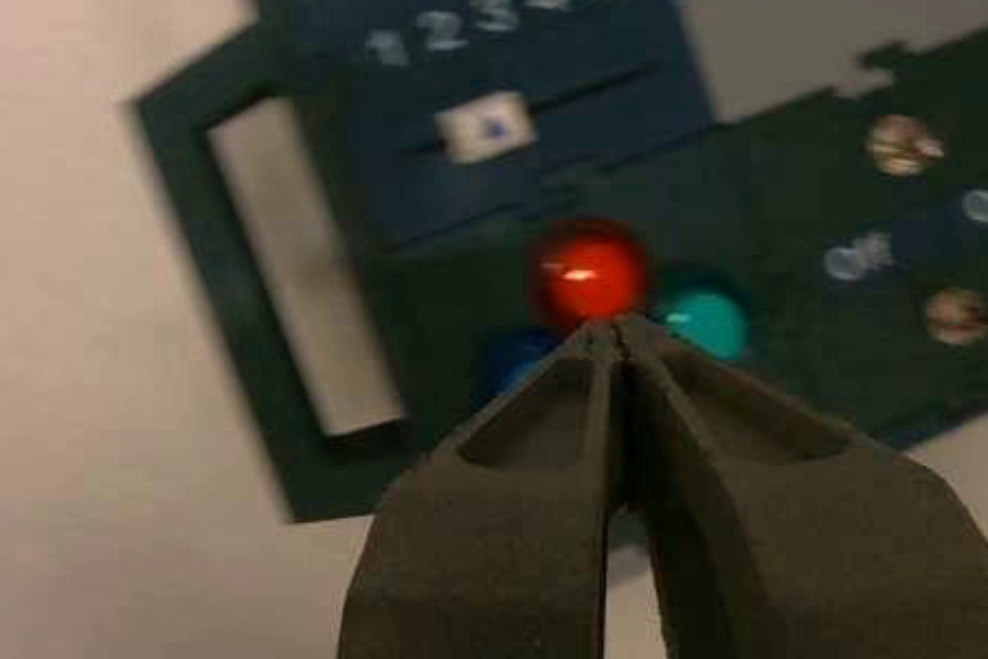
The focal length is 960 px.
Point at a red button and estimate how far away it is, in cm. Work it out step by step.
Location: (593, 266)
Edge pixels: (541, 284), (641, 257)
Size in pixels = √((641 - 541)² + (284 - 257)²) = 104 px
True size ≈ 2.8 cm
Distance = focal length × true size / size in pixels = 960 × 2.8 / 104 = 25.8 cm
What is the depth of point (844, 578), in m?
0.07
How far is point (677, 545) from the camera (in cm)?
10.9
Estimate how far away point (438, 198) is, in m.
0.25
